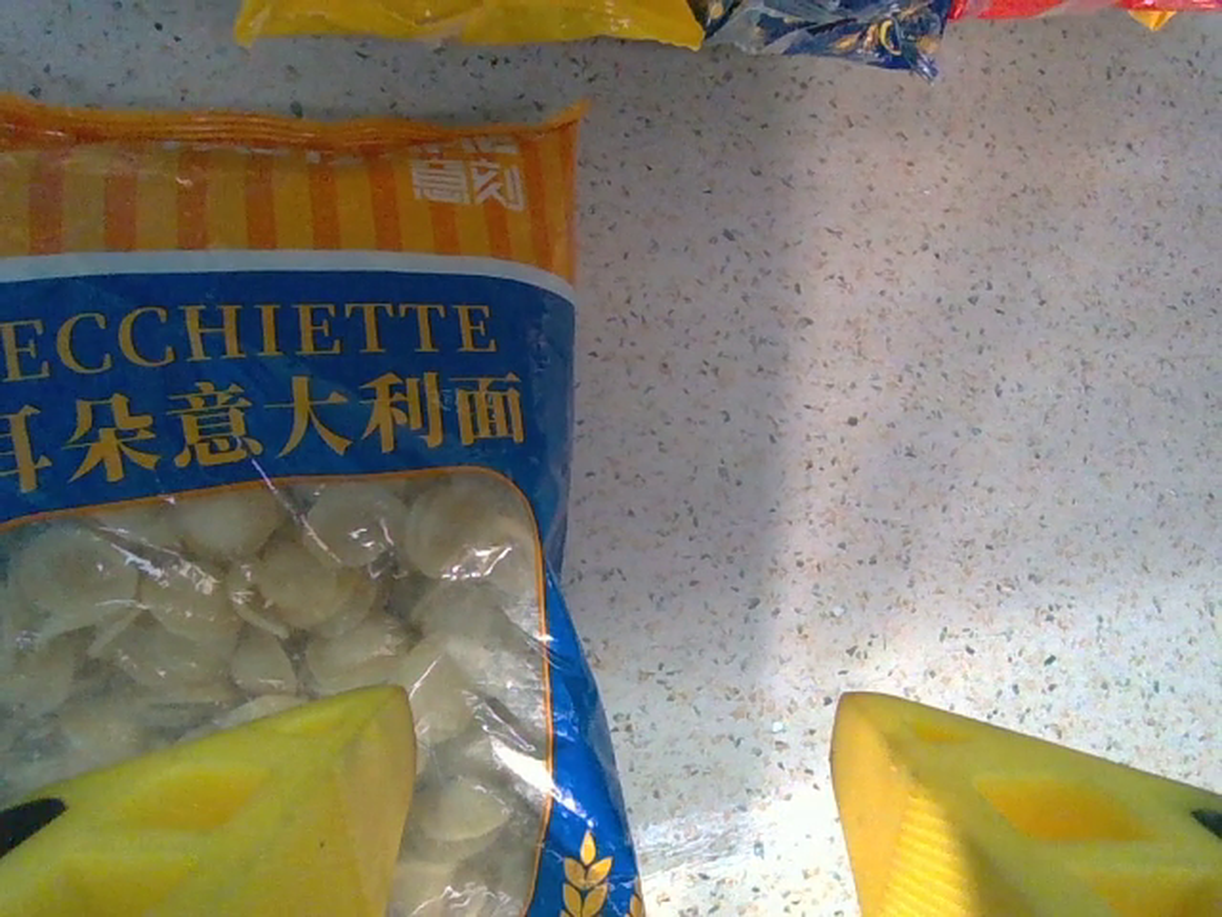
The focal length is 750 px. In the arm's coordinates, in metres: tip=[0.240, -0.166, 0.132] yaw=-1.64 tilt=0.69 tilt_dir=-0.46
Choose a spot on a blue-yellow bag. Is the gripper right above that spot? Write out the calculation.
Blue-yellow bag: at (287, 442)
Spot straight below the gripper: (523, 666)
Gap right in the picture ≈ -0.050 m
Gap up in the picture ≈ 0.045 m
Picture right, in the arm's axes = (cos(yaw), sin(yaw)) = (cos(-1.64), sin(-1.64)) = (-0.069, -0.998)
Picture up, in the arm's axes = (-sin(yaw), cos(yaw)) = (0.998, -0.069)
Move = gap right * picture right + gap up * picture up = -0.050 * (-0.069, -0.998) + 0.045 * (0.998, -0.069) = (0.048, 0.047) m
Goal = tip + move = (0.240, -0.166) + (0.048, 0.047) = (0.288, -0.119) m
Length of the move = sqrt(0.048^2 + 0.047^2) = 0.067 m
Lined up (within 0.02 m)? 0.067 >= 0.02, so no
